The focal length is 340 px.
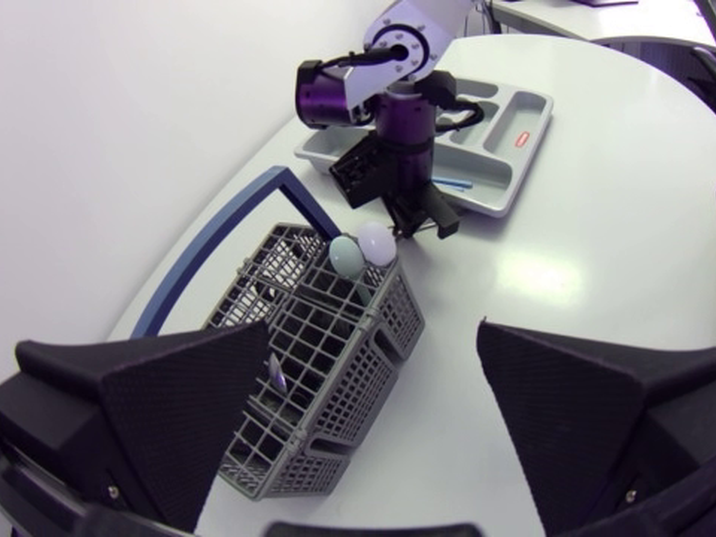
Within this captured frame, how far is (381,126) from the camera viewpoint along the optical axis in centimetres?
28.2

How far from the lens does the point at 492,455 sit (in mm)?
249

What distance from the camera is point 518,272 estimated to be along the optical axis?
0.339m

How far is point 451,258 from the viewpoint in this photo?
1.248ft

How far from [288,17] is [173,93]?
34.9 cm

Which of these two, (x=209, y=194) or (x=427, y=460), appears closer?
(x=427, y=460)

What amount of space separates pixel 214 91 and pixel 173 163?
0.559 ft

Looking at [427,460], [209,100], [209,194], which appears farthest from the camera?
[209,194]

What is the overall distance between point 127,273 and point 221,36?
52.0 cm

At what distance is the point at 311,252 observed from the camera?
29.1cm

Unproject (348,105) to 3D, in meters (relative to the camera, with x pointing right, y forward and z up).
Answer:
(-0.009, 0.265, 0.139)

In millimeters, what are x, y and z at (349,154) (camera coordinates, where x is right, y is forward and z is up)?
(-8, 312, 109)

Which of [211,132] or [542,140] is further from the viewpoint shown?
[211,132]

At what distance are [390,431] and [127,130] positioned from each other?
62.8 centimetres

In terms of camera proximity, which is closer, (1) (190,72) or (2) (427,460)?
(2) (427,460)

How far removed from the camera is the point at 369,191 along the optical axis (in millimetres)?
317

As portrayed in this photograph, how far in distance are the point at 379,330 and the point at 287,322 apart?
0.073 meters

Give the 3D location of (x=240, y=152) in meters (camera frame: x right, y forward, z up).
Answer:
(-0.265, 0.695, 0.255)

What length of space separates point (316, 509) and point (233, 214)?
281mm

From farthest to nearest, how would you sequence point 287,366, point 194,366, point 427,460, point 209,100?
point 209,100, point 427,460, point 287,366, point 194,366

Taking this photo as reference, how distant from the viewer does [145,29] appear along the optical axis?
16.18 inches

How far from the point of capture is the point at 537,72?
1.790 feet

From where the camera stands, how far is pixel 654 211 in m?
0.301
